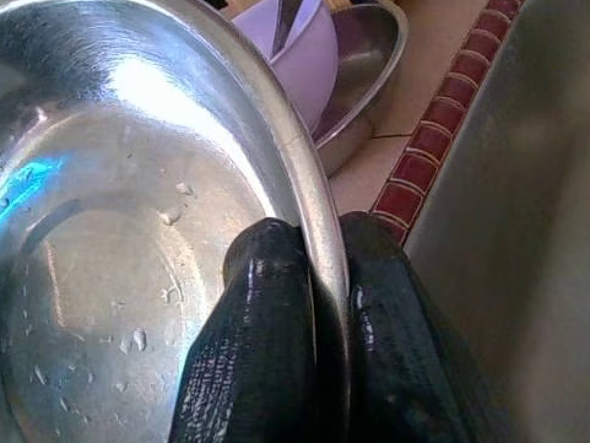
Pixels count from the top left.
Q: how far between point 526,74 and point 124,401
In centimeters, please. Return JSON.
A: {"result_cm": 27.9}
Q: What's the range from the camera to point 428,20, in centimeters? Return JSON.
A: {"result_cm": 31.6}
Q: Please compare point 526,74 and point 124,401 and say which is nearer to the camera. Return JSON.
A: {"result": "point 124,401"}
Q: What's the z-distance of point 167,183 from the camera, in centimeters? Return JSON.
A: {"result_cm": 13.0}
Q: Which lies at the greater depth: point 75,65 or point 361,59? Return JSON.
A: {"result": "point 361,59"}
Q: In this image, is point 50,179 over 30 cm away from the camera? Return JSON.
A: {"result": false}
